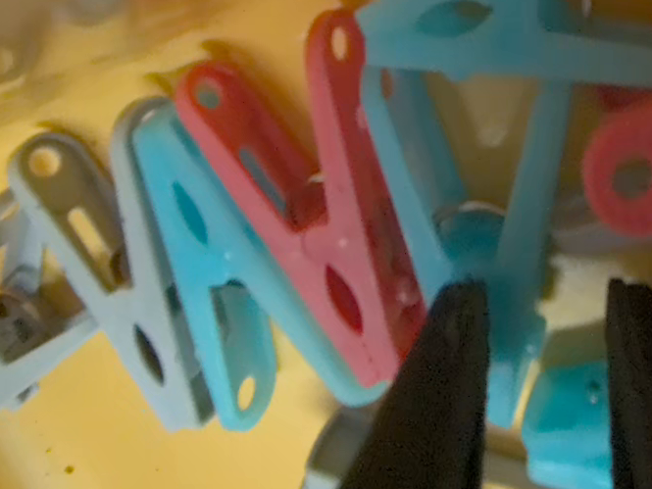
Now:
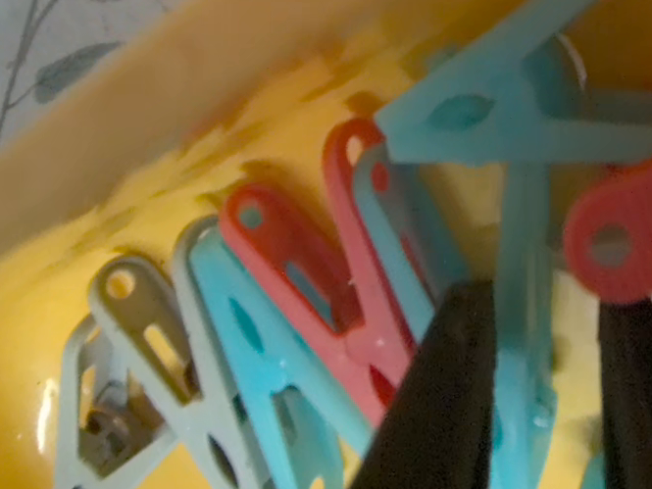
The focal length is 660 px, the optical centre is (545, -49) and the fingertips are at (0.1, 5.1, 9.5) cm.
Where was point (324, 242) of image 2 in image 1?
[284, 134]
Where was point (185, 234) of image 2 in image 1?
[128, 113]
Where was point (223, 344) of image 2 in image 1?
[161, 231]
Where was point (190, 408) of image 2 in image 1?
[116, 296]
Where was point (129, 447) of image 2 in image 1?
[39, 334]
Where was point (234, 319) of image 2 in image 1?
[177, 207]
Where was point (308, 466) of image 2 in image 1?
[242, 364]
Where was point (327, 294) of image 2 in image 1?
[284, 188]
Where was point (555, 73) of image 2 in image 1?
out of view
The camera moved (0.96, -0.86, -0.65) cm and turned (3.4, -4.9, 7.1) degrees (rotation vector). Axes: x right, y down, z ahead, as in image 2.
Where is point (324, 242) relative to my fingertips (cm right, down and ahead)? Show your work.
Same point in image 1: (284, 134)
Lens distortion: small
Without the rotation = (284, 134) rotated by (-3.4, 4.9, -7.1) degrees = (369, 198)
Shift in x = 369 - 324 = 45 px
Pixels from centre = 369 - 545 = -176 px
Depth = (focal length * move right - pixels from centre * move ahead) / shift = (660 * 0.96 - (-176) * (-0.65)) / 45 = (633.6 - 114.4) / 45 = 519.2 / 45 = 11.5 cm
Right of the camera: about -3.9 cm
Down from the camera: about 4.8 cm
From the fingertips = (right, down, depth) - fingertips = (-3.9, 4.8, 11.5) - (0.1, 5.1, 9.5) = (-4.0, -0.3, 2.0) cm
Between the fingers? no
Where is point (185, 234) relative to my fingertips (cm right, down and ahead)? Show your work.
Same point in image 1: (128, 113)
Lens distortion: small, but non-square pixels can throw off triangulation
Depth: about 12.3 cm
Right of the camera: about -6.7 cm
Down from the camera: about 5.0 cm
From the fingertips = (right, down, depth) - fingertips = (-6.7, 5.0, 12.3) - (0.1, 5.1, 9.5) = (-6.8, -0.1, 2.8) cm
Between the fingers? no
